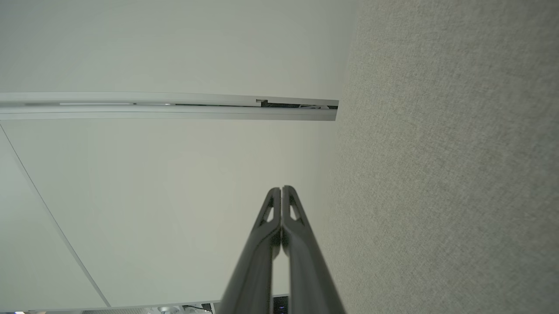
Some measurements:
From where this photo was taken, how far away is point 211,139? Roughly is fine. About 530 mm
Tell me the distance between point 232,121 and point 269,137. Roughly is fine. About 99 mm
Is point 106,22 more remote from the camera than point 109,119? No
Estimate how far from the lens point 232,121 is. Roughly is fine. About 526 mm
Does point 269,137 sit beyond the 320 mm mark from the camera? Yes
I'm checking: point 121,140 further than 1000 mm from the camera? No
